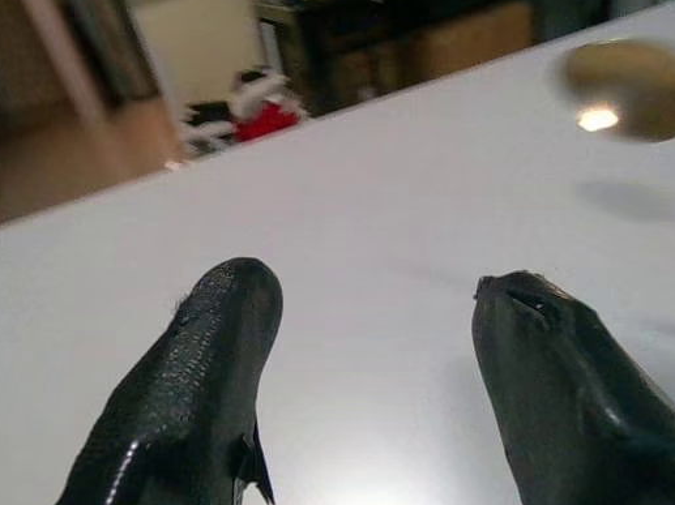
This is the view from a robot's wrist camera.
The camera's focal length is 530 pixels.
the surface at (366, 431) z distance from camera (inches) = 9.7
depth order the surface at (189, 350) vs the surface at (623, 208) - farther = surface at (623, 208)
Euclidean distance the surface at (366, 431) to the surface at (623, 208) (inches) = 9.0
